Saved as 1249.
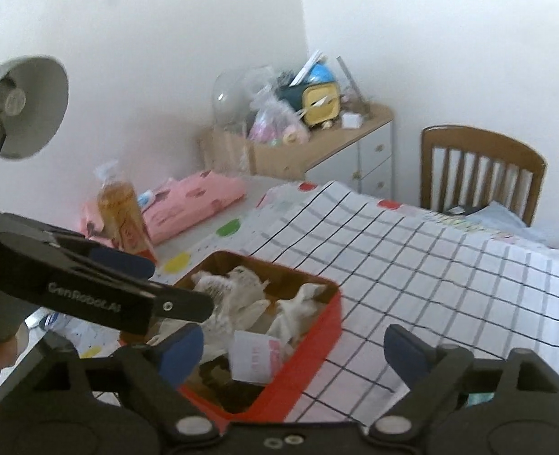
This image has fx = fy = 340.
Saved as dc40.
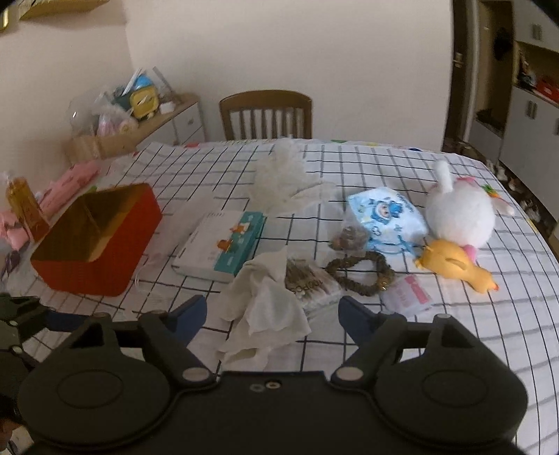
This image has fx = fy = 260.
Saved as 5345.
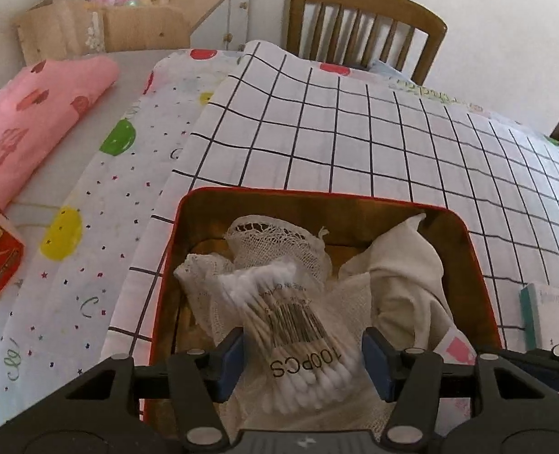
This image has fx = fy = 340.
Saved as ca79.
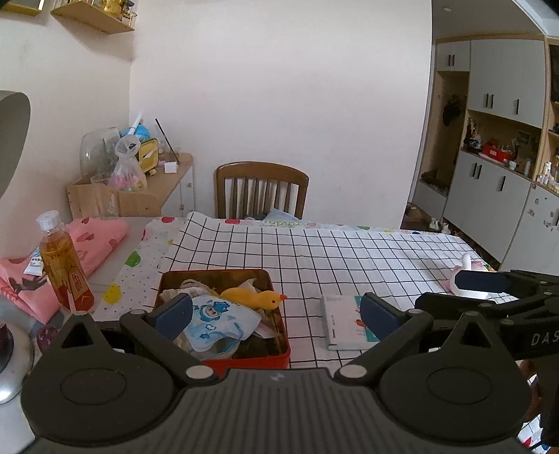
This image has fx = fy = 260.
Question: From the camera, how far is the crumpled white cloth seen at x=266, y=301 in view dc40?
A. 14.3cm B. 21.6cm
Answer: B.

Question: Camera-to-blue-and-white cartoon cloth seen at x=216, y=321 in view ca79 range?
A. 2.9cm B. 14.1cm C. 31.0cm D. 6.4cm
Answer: C.

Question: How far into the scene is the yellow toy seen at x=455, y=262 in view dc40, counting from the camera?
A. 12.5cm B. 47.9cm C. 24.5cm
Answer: C.

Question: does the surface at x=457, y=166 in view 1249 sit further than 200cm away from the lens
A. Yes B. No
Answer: B.

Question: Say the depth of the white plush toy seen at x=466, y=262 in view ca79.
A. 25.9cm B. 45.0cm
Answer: B.

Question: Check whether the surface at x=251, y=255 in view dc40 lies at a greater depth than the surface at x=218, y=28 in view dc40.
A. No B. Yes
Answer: A.

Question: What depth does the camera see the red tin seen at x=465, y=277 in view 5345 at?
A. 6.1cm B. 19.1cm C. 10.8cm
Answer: B.

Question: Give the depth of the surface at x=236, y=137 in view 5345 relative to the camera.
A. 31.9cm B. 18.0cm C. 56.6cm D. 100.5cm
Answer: A.

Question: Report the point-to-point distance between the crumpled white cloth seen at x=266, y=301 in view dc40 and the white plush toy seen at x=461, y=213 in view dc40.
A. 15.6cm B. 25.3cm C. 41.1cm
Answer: B.

